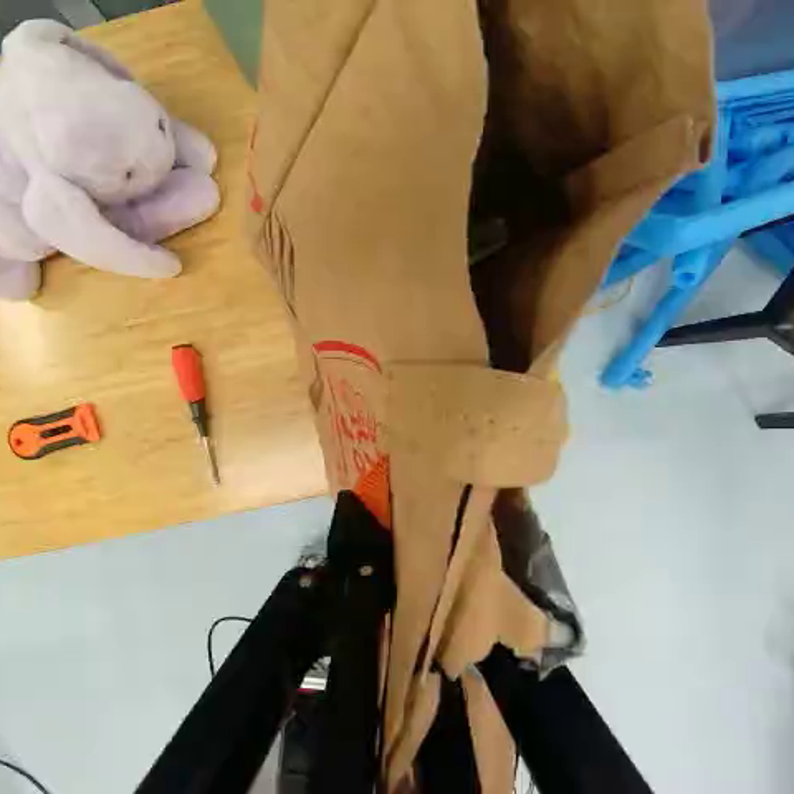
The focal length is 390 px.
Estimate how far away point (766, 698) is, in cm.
124.9
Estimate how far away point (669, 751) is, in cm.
126.1
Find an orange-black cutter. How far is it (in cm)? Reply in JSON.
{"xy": [37, 437], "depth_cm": 46.5}
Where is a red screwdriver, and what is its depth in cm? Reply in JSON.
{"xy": [184, 354], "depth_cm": 44.7}
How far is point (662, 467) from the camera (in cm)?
120.5
